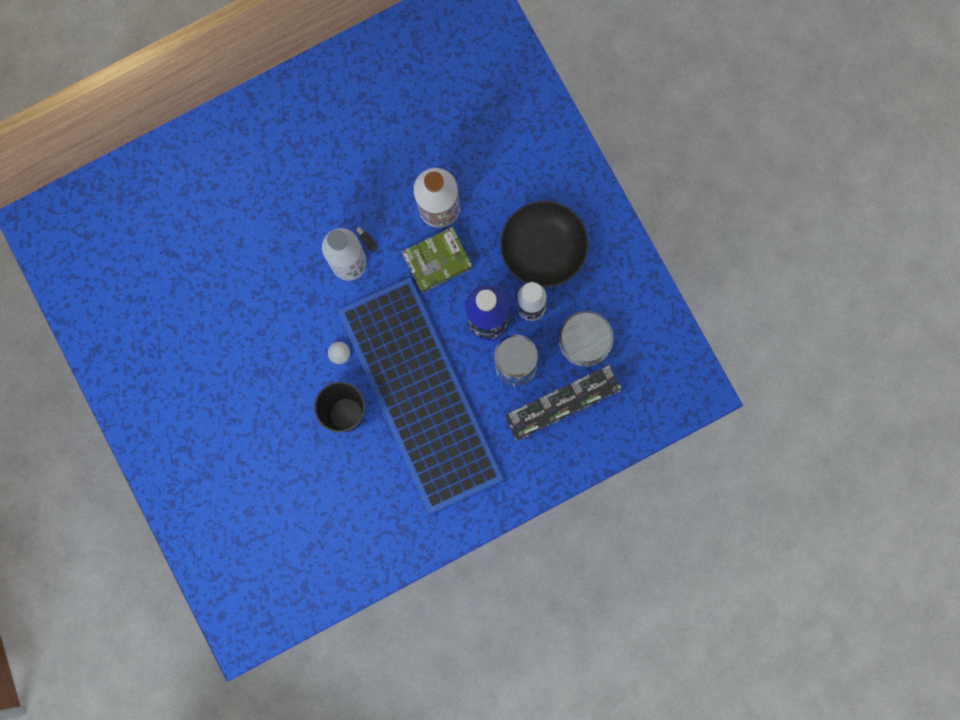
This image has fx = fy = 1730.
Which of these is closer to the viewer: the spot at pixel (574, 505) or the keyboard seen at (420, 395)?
the keyboard seen at (420, 395)

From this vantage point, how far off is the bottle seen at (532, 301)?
8.6 feet

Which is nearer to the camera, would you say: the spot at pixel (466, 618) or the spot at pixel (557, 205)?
the spot at pixel (557, 205)

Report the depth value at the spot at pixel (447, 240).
9.0 feet

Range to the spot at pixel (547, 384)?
9.0 feet

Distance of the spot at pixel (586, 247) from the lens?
9.0 feet

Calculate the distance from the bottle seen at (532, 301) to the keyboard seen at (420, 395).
0.8 feet

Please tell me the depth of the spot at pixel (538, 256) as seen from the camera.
9.1 feet

